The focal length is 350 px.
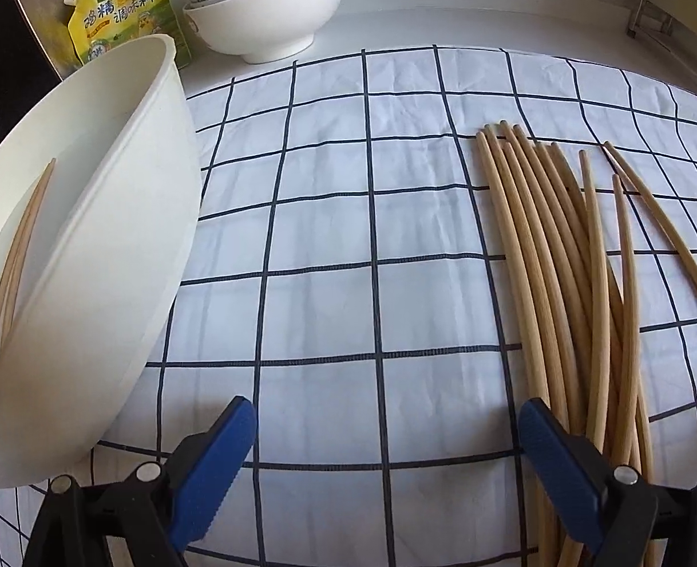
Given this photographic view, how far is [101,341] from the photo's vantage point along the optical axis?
95 millimetres

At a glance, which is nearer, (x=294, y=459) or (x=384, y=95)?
(x=294, y=459)

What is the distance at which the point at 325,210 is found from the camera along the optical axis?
0.16m

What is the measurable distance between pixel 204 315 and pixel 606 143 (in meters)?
0.24

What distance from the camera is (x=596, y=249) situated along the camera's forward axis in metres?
0.12

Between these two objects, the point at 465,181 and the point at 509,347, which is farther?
the point at 465,181

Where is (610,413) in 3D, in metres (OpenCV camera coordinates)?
(0.095, 0.047, 0.096)

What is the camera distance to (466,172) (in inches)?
6.29

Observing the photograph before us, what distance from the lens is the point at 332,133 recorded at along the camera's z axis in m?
0.18

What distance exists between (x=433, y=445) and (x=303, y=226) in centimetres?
10.7

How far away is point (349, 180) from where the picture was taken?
6.58 inches

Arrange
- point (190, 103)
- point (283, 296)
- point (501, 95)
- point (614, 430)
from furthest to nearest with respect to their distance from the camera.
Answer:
point (190, 103) > point (501, 95) > point (283, 296) > point (614, 430)

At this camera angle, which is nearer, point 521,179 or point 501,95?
point 521,179

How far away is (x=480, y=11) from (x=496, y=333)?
1.191 feet

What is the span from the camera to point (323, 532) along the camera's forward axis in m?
0.10

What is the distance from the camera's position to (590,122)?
17.0cm

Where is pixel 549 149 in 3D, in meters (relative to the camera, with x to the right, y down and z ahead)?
(0.109, -0.077, 0.162)

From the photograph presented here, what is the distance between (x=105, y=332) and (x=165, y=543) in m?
0.07

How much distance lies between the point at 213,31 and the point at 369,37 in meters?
0.14

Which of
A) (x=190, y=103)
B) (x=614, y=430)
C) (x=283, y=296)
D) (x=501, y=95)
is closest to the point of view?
(x=614, y=430)

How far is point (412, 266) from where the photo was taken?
5.49 inches

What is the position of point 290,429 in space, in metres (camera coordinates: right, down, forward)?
(-0.022, 0.052, 0.117)

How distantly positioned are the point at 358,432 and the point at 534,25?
40.5 centimetres
